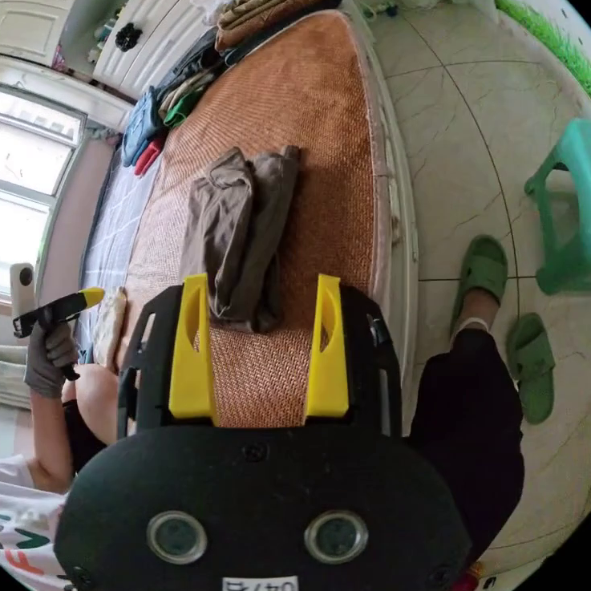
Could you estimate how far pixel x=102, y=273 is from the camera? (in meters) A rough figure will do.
0.83 meters
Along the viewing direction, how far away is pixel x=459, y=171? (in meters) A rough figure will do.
0.56 meters
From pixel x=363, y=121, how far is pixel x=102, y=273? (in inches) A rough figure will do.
47 inches
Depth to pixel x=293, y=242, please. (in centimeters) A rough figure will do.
22 centimeters
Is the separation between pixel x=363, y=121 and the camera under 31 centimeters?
yes
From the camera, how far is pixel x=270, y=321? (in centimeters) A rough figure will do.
21 centimeters
